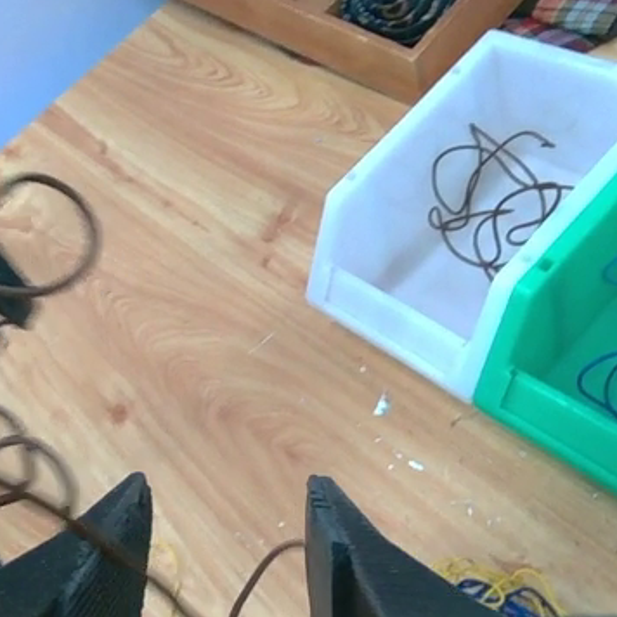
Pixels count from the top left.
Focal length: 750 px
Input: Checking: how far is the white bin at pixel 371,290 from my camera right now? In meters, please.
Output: Somewhere near 0.405m.
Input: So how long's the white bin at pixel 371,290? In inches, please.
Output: It comes to about 7.2in.
